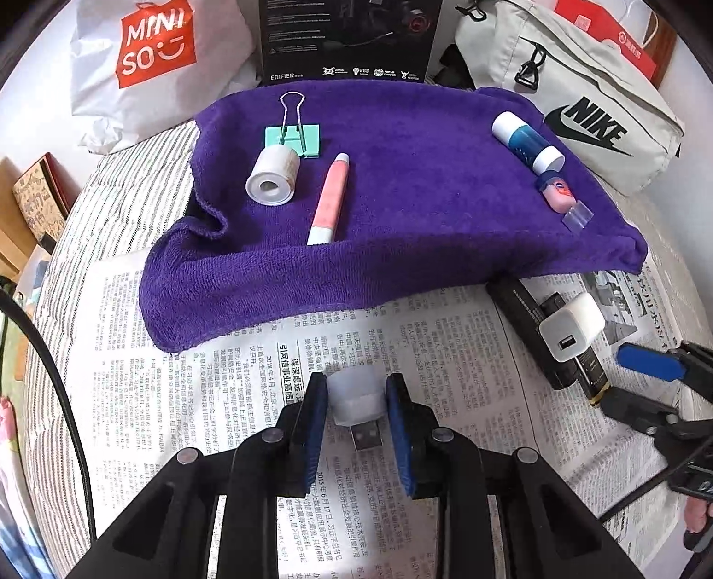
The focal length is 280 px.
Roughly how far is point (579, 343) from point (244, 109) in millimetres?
295

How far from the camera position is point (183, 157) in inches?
8.11

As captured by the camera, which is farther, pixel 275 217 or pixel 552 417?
pixel 275 217

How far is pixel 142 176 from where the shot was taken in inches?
7.73

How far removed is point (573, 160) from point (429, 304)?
0.776ft

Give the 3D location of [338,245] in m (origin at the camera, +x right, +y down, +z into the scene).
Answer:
(-0.007, -0.018, 0.116)

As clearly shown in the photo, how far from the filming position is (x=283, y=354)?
0.130 metres

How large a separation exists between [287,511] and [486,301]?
0.151 meters

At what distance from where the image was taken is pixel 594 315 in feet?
0.362

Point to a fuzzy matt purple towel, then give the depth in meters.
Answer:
[397,197], 0.179 meters

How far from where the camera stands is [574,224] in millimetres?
178

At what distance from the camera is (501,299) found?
0.145 metres

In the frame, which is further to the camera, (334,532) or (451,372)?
(451,372)

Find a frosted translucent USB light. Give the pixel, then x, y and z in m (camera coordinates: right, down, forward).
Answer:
(356, 397), at (0.000, 0.043, 0.105)

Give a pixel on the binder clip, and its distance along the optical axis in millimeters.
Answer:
[294,135], 186 millimeters

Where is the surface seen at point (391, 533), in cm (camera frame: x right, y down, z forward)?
(1.6, 10.5, 8.8)

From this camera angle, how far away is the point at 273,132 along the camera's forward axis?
18.3 centimetres

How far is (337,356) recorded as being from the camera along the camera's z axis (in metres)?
0.132

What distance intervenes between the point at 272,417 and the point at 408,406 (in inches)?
2.51

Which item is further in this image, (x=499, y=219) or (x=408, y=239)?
(x=499, y=219)
